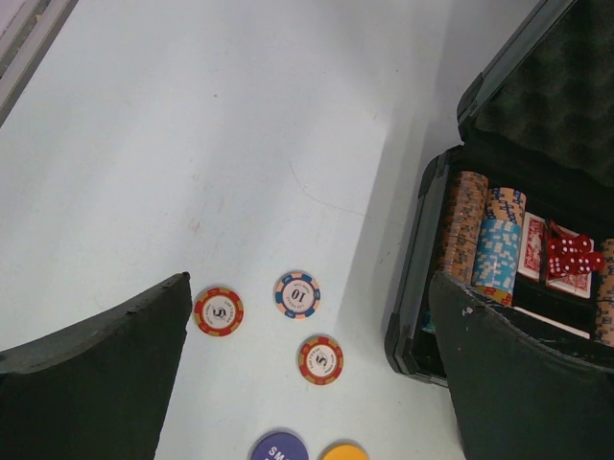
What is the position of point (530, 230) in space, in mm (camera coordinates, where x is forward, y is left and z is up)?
(414, -227, -1)

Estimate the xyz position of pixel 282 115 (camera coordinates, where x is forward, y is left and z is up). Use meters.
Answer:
(0.401, 0.024, 0.111)

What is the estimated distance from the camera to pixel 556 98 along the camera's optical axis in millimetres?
347

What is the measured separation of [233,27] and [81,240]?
24.8 cm

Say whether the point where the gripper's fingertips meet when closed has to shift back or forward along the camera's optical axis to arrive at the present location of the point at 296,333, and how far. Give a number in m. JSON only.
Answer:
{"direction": "forward", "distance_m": 0.207}

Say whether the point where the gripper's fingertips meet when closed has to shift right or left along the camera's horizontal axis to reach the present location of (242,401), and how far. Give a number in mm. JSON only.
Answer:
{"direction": "left", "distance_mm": 53}

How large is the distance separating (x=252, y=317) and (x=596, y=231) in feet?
1.199

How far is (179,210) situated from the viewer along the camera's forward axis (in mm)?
354

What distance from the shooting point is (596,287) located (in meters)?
0.422

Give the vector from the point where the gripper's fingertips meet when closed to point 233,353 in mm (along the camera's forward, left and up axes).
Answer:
(190, 61, -82)

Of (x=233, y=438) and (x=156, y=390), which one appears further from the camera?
(x=233, y=438)

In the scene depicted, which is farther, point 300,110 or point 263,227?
point 300,110

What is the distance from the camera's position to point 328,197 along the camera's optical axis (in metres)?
0.393

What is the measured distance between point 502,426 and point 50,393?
3.59 inches

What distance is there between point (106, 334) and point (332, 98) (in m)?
0.371

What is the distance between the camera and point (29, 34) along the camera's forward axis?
1.217 feet

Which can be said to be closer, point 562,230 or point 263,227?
point 263,227

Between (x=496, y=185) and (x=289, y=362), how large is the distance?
25.9cm

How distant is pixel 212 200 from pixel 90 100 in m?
0.136

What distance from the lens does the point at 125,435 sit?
0.319ft

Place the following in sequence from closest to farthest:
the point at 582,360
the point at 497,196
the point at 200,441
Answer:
the point at 582,360 → the point at 200,441 → the point at 497,196

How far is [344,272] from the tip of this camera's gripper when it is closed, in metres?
0.234

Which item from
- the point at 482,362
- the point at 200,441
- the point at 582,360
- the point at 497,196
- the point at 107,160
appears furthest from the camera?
the point at 497,196

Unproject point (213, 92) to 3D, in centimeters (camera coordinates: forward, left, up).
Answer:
(38.8, 8.8, 12.9)

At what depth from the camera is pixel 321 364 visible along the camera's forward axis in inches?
13.94

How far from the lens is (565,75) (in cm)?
33.0

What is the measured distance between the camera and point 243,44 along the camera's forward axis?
407mm
